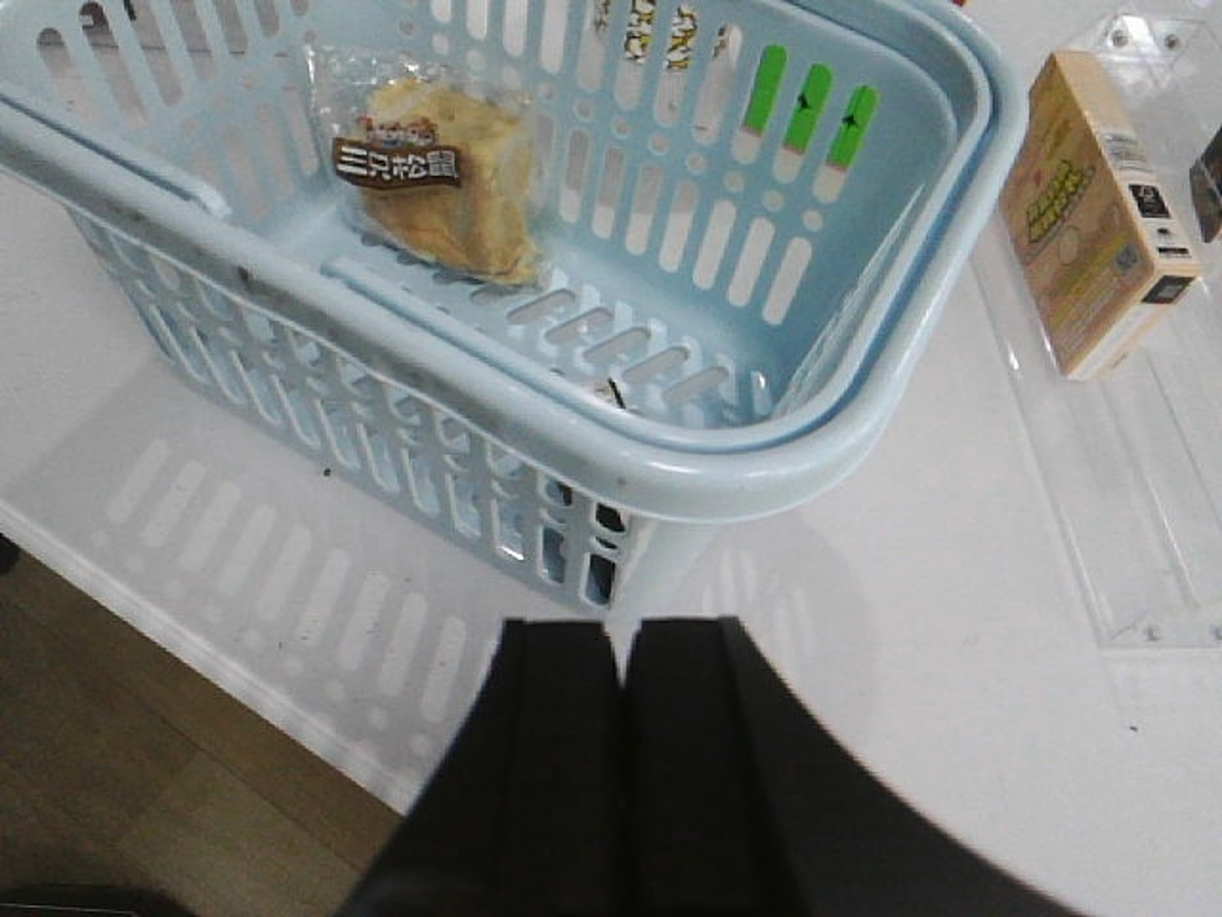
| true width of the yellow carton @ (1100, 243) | 8.5 centimetres. |
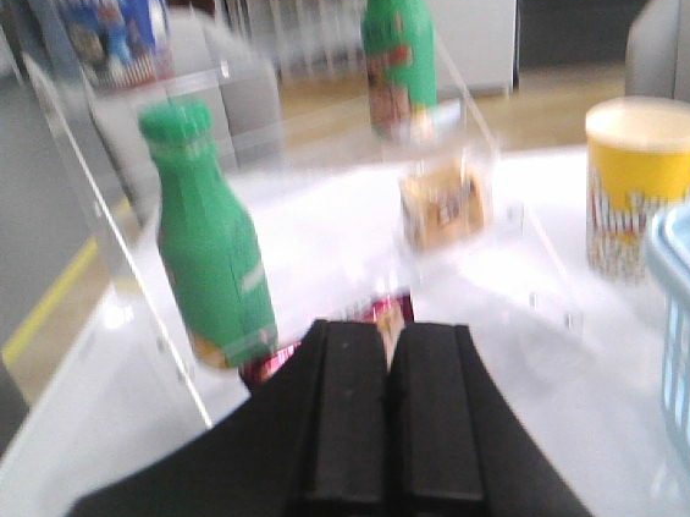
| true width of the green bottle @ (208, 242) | 6.1 centimetres. |
